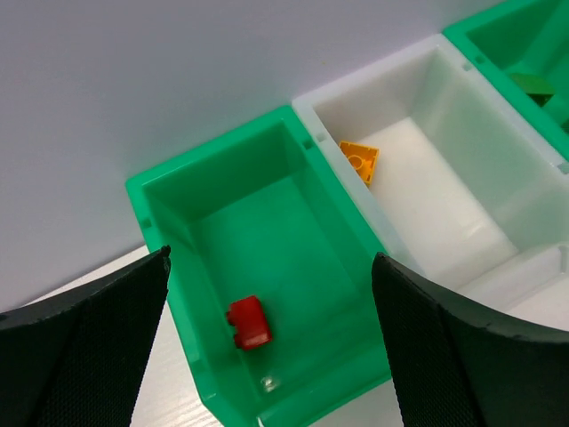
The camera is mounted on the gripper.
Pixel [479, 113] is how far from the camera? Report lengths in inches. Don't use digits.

Nine inches

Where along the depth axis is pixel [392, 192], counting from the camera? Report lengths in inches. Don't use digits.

Eleven inches

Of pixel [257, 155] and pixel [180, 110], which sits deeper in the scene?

Pixel [257, 155]

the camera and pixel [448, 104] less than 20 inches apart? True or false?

True

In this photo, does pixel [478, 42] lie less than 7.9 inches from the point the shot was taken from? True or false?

False

